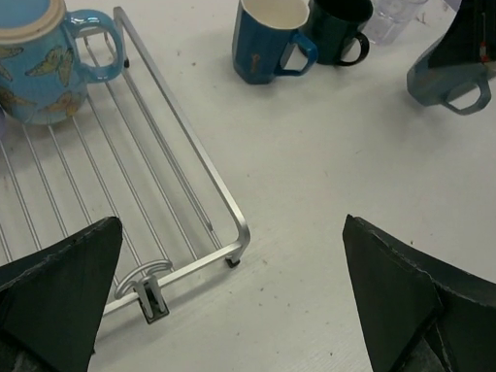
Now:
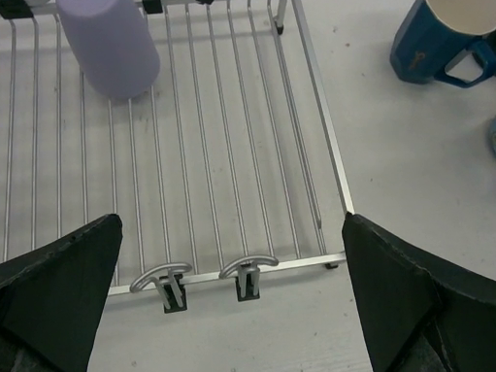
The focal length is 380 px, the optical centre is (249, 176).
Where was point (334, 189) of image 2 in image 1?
[217, 193]
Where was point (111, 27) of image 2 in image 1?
out of view
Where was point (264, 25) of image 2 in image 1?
[108, 61]
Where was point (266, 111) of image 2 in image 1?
[131, 139]
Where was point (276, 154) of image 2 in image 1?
[152, 177]
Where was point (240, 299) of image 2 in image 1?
[149, 321]
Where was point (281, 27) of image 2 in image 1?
[126, 60]
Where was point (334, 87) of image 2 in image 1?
[191, 103]
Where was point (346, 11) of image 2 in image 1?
[184, 36]
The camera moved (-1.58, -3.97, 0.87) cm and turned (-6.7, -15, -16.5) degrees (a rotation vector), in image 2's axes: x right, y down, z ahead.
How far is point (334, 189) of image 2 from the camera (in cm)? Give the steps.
Same point in image 1: (217, 193)
Lens distortion: small
Without the rotation = (217, 193) rotated by (6.7, 15, 16.5) degrees = (319, 153)
Parallax in y = 153 - 189 = -36 px
Pixels from centre = 153 - 176 = -23 px
Depth = (focal length * move down - pixels from centre * move ahead) / parallax = (380 * (-3.97) - (-23) * 0.87) / (-36) = (-1508.6 - (-20.01)) / (-36) = -1488.59 / (-36) = 41.3 cm
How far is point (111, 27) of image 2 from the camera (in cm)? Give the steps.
Same point in image 1: out of view, so can't triangulate
Depth by eye ≈ 30.3 cm
